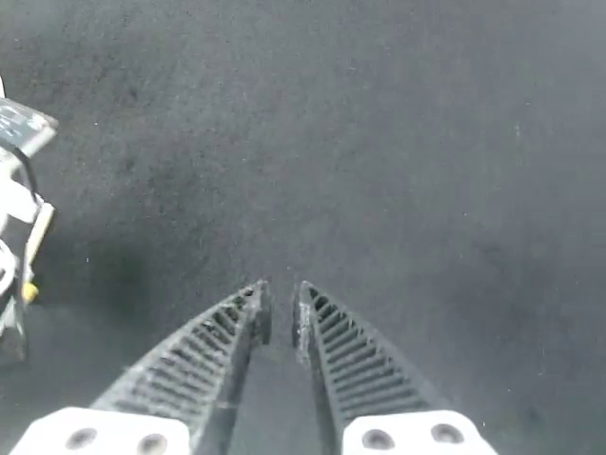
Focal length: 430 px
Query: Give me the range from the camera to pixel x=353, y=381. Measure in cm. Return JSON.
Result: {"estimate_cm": 8.9}
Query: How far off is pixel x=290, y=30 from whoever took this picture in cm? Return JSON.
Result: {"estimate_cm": 33.4}
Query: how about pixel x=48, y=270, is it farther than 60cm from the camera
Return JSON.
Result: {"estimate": false}
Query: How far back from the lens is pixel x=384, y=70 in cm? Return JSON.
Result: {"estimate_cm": 33.7}
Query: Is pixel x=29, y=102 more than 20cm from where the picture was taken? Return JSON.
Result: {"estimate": true}
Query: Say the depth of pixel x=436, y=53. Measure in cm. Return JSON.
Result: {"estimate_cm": 34.2}
